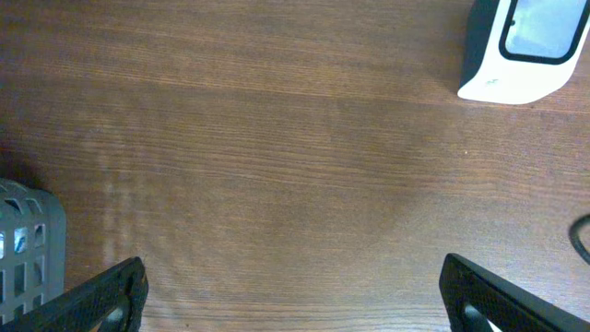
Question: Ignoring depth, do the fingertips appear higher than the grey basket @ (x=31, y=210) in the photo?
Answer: No.

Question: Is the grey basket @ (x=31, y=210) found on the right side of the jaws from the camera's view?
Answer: No.

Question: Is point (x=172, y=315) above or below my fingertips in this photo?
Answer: Below.

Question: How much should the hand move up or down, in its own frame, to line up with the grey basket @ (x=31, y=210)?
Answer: Down by 3.7 inches.

